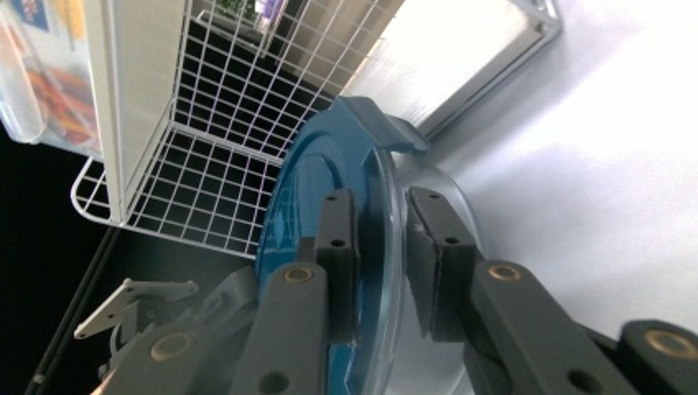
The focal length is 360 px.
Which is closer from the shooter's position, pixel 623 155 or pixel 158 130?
pixel 623 155

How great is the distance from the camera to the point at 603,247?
4.36 inches

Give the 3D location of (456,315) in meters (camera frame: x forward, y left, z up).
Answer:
(0.075, -0.023, -0.025)

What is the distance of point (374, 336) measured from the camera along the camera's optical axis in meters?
0.08

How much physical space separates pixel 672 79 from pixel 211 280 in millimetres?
1364

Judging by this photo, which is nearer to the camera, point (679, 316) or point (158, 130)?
point (679, 316)

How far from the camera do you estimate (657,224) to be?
0.328 feet

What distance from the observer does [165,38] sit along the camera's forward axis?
0.31m

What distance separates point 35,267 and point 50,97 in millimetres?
1183

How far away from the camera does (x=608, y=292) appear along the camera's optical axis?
0.348 ft

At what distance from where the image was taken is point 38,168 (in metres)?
1.24

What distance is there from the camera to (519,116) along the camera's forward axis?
16.1 cm

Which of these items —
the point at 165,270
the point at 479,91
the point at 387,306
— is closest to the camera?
the point at 387,306

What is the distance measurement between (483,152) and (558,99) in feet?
0.13

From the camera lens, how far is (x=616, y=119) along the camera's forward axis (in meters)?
0.12

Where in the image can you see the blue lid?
(318,176)

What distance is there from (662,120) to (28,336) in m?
1.40

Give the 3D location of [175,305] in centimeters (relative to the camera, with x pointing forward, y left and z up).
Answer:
(28.5, 13.8, -8.7)
